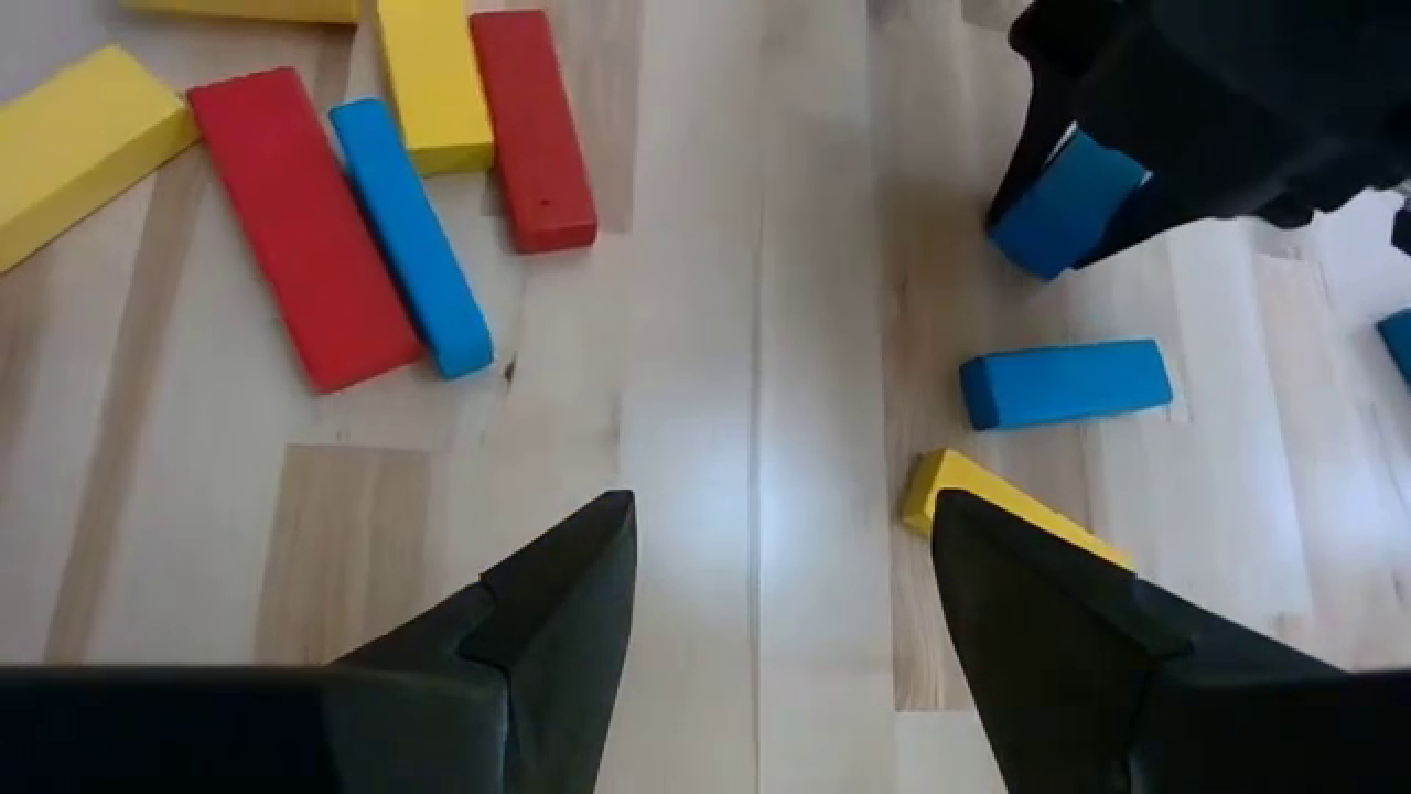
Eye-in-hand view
Lengthwise, the blue block at (384, 177) comes in at around 3 inches.
